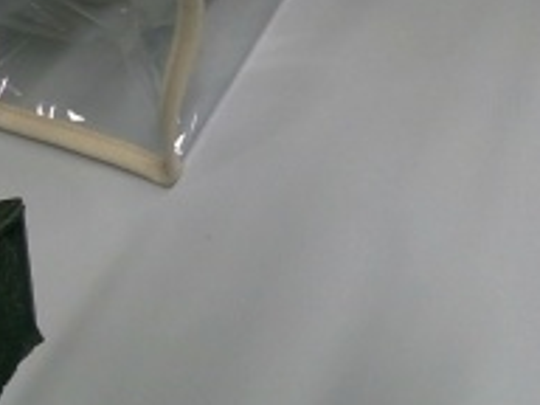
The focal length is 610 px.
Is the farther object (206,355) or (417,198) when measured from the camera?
(417,198)

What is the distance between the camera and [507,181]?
253 millimetres

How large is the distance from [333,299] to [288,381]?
3.4cm

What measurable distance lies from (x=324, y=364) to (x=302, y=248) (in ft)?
0.148

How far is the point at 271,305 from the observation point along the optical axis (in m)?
0.221

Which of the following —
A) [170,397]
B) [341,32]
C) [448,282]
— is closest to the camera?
[170,397]

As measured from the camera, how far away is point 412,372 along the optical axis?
0.208 metres

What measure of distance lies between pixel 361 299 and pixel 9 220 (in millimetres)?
157

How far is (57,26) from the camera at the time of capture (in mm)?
299

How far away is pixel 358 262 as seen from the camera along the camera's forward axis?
0.759 feet

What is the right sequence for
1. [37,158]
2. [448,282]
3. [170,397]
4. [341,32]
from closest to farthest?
[170,397] → [448,282] → [37,158] → [341,32]

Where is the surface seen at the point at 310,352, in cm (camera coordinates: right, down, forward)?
(1.4, 5.2, 21.2)

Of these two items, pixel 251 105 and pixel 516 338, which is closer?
pixel 516 338

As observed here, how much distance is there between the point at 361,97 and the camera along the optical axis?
0.278m

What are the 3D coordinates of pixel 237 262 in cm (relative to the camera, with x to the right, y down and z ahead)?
(-1.2, 2.3, 23.0)

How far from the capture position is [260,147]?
26.1cm

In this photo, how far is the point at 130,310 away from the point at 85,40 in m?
0.147

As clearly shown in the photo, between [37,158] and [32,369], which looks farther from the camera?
[37,158]

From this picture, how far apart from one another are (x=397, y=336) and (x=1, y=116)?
7.46 inches

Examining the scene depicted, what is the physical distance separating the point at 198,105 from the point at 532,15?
0.177 metres

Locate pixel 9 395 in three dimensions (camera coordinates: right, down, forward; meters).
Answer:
(-0.086, 0.064, 0.200)

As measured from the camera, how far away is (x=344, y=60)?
29.0cm

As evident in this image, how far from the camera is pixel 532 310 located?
8.72 inches
